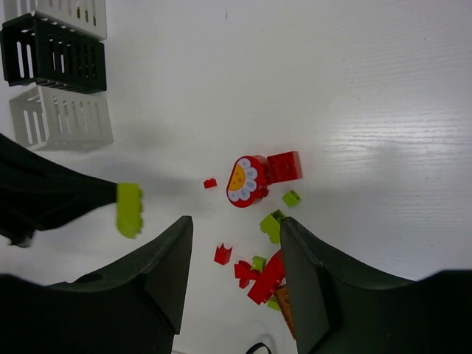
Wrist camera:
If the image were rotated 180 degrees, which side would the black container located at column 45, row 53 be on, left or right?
right
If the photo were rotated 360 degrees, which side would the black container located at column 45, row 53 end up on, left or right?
left
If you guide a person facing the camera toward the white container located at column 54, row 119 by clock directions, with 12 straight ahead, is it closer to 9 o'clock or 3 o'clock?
3 o'clock
